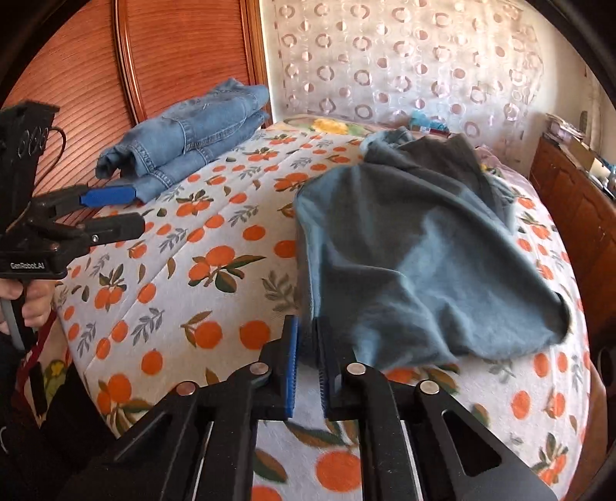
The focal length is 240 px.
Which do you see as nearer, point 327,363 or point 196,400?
point 196,400

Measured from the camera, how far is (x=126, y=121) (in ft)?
1.64

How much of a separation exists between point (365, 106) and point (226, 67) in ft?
4.51

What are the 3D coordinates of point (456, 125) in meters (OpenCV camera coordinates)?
(1.252, -1.179, 1.445)

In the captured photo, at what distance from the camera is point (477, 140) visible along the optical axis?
1.42 metres

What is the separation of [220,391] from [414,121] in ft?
7.11

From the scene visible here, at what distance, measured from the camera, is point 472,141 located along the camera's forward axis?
1449 millimetres

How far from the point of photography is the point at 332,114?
74.49 inches

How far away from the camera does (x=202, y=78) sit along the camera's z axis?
0.70 m

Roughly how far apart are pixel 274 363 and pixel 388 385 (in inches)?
1.62

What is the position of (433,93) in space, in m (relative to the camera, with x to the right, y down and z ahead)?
(1.040, -1.406, 1.359)

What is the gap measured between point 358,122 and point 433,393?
7.478 feet

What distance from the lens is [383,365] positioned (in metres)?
0.13

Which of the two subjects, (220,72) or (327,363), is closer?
(327,363)

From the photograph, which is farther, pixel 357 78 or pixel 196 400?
pixel 357 78

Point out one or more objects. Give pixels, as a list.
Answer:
- wooden panel [173, 50]

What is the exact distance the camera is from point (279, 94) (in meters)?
1.93

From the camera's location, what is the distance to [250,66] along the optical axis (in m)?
0.90
